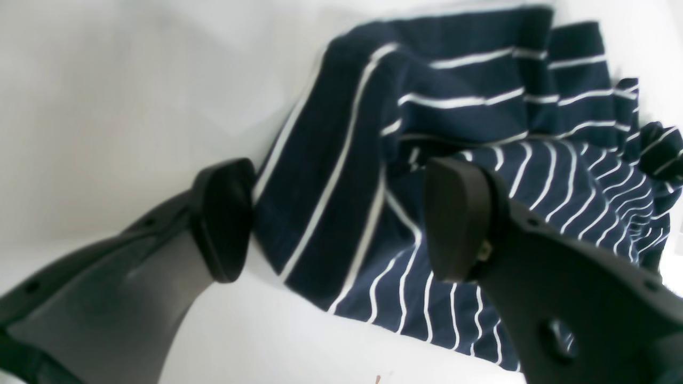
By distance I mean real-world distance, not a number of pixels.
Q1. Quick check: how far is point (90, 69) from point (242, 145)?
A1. 2.0 in

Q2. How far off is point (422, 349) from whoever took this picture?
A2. 7.9 in

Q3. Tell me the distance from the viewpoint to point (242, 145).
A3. 4.6 in

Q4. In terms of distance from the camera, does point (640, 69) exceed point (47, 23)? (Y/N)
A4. Y

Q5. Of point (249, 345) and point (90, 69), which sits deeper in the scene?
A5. Point (249, 345)

